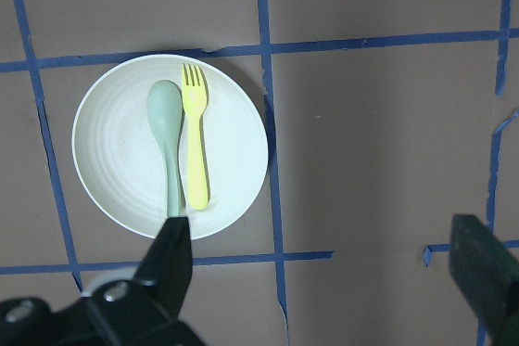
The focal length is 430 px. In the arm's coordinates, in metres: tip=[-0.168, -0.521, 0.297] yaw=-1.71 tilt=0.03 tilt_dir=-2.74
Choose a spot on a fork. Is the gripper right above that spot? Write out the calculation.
Fork: pixel (195, 99)
Spot straight below the gripper: (300, 92)
Gap right in the image ≈ -0.108 m
Gap up in the image ≈ -0.003 m
Image right, in the arm's axes = (cos(yaw), sin(yaw)) = (cos(-1.71), sin(-1.71)) = (-0.139, -0.990)
Image up, in the arm's axes = (-sin(yaw), cos(yaw)) = (0.990, -0.139)
Move = gap right × image right + gap up × image up = -0.108 × (-0.139, -0.990) + (-0.003) × (0.990, -0.139) = (0.012, 0.107) m
Goal = tip + move = (-0.168, -0.521) + (0.012, 0.107) = (-0.156, -0.414) m
Distance to move = √(0.012² + 0.107²) = 0.108 m
Lined up (within 0.02 m)? 0.108 ≥ 0.02, so no
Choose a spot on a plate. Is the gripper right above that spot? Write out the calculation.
Plate: pixel (117, 155)
Spot straight below the gripper: (300, 92)
Gap right in the image ≈ -0.199 m
Gap up in the image ≈ -0.064 m
Image right, in the arm's axes = (cos(yaw), sin(yaw)) = (cos(-1.71), sin(-1.71)) = (-0.139, -0.990)
Image up, in the arm's axes = (-sin(yaw), cos(yaw)) = (0.990, -0.139)
Move = gap right × image right + gap up × image up = -0.199 × (-0.139, -0.990) + (-0.064) × (0.990, -0.139) = (-0.036, 0.206) m
Goal = tip + move = (-0.168, -0.521) + (-0.036, 0.206) = (-0.204, -0.315) m
Distance to move = √((-0.036)² + 0.206²) = 0.209 m
Lined up (within 0.02 m)? 0.209 ≥ 0.02, so no
